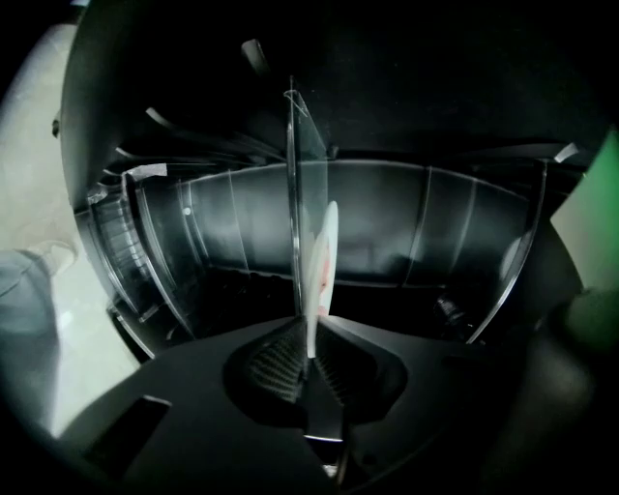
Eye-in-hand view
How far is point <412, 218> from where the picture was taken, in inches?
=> 10.6
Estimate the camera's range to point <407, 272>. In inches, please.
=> 12.5
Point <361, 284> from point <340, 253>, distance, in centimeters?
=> 10.1
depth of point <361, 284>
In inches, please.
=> 13.9
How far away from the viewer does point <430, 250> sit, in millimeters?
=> 286
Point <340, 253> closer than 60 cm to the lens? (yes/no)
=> yes
